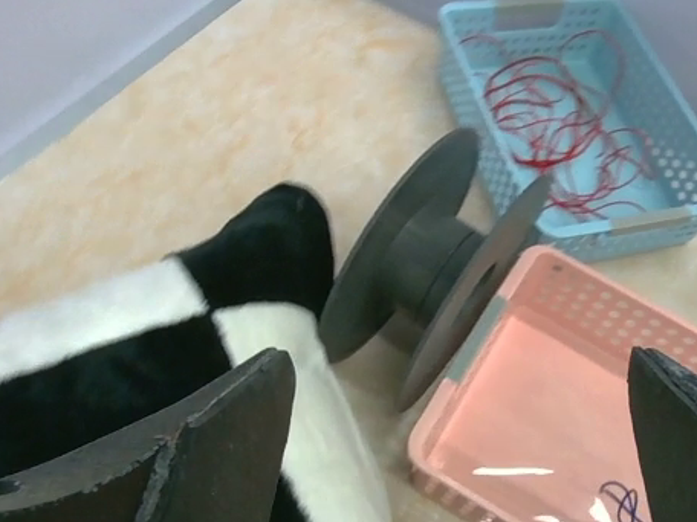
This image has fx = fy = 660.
1. How far is the spot at (654, 249) to the light blue basket at (682, 144)?
11.0 centimeters
2. How far into the scene is the spot at (470, 29), counting from the camera?
68.8 centimeters
3. The spot at (661, 333) further away than the spot at (29, 208)? True or false?
false
4. Tell me how far into the scene the spot at (654, 249) sits, measured from the camera.
61.1 centimeters
5. Measure the straight-line distance from the spot at (94, 16) to the spot at (29, 208).
19.9 centimeters
6. Tell me the distance from the camera to the light blue basket at (682, 144).
61.6 centimeters
7. how far away is the spot at (399, 75) from the camera in this shot
73.6 centimeters
8. Give the depth of the spot at (94, 16) relative to the camera.
67.9 centimeters
